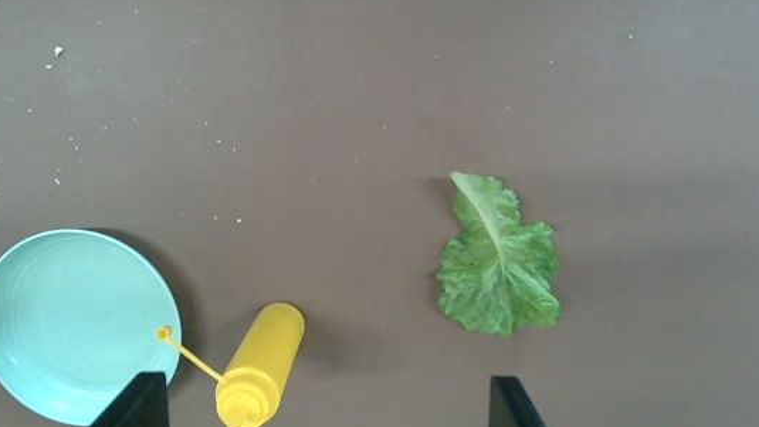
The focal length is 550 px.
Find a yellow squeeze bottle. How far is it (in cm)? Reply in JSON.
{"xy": [250, 385], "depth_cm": 39.2}
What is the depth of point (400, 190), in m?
0.517
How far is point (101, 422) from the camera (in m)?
0.122
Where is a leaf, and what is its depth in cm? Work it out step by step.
Pixel: (497, 270)
Edge pixels: (493, 332), (510, 190)
Size in the image = sqrt((510 - 493)^2 + (332 - 190)^2) = 143 px
Physical size: about 13.8 cm
Depth = focal length * physical size / size in the image = 550 * 13.8 / 143 = 53.1 cm
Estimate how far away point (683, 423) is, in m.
0.540
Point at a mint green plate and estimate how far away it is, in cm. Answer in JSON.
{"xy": [74, 305], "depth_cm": 53.9}
